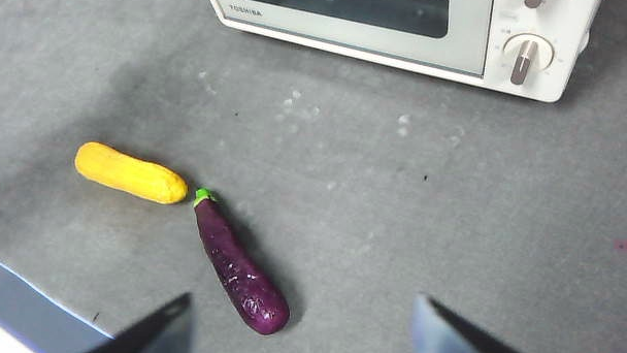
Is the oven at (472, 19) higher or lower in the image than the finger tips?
higher
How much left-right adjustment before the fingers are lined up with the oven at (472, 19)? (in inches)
right 5.1in
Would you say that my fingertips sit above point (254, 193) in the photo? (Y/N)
N
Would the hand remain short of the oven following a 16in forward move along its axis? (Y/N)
N
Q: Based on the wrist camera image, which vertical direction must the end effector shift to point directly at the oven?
up
